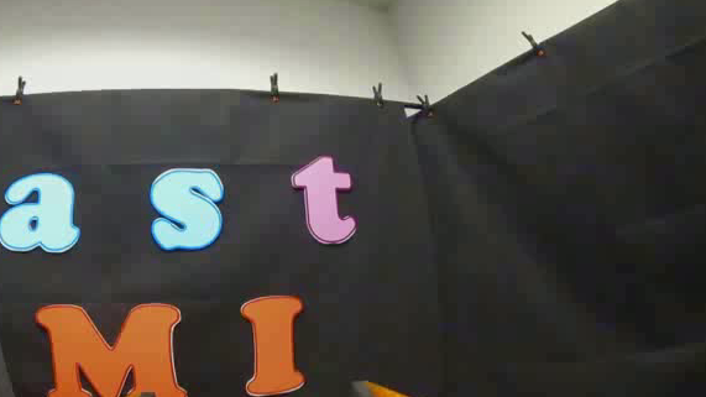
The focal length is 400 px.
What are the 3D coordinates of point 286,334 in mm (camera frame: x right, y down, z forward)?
(-161, 405, 970)

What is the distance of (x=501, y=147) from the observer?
109.8 cm

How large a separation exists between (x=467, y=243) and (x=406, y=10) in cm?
186.3

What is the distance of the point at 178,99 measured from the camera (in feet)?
3.438

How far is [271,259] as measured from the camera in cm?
101.6

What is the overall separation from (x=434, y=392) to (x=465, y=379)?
123 millimetres

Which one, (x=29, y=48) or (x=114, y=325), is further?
(x=29, y=48)

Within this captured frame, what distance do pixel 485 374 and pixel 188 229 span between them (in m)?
0.958

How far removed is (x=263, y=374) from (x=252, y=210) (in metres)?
0.498

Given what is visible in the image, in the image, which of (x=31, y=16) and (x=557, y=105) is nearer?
(x=557, y=105)

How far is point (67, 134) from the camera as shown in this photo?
85.6 centimetres

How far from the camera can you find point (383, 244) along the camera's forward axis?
1.190 meters

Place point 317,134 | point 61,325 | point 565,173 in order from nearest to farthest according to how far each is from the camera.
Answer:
point 61,325 → point 565,173 → point 317,134

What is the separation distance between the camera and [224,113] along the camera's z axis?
110.1 cm

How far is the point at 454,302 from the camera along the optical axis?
115.6cm

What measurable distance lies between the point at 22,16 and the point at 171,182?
5.247ft

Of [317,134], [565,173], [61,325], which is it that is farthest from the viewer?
[317,134]

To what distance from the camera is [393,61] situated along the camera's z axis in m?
2.304

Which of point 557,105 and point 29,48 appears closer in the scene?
point 557,105

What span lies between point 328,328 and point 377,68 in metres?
1.745

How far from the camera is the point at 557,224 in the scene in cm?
93.0

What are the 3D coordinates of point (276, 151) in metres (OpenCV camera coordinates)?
(-0.217, -0.157, 1.130)

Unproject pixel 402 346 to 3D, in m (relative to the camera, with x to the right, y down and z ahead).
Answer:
(0.168, 0.495, 1.105)
